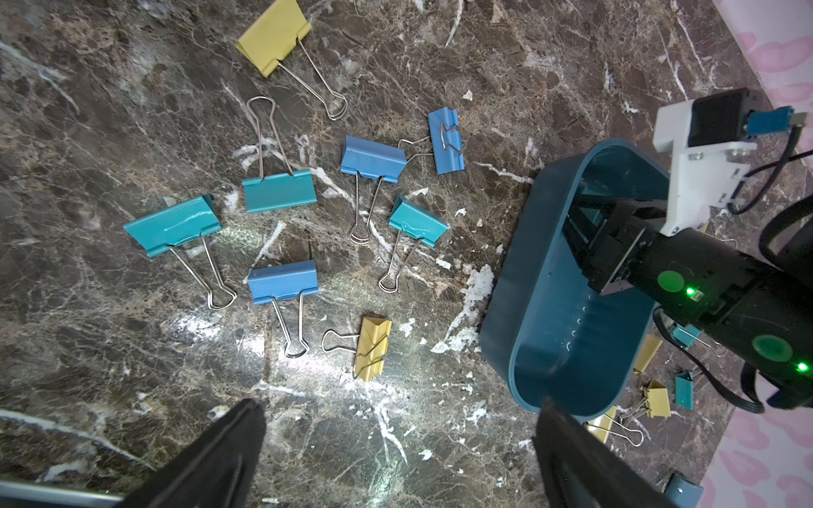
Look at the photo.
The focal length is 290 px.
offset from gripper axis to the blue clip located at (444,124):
Right by 1.6 inches; up by 2.8 inches.
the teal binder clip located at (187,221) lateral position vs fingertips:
Left by 5.8 inches.
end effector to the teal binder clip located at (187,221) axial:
4.9 inches.
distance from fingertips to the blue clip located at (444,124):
8.6 inches.
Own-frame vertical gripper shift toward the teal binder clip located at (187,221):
Up.
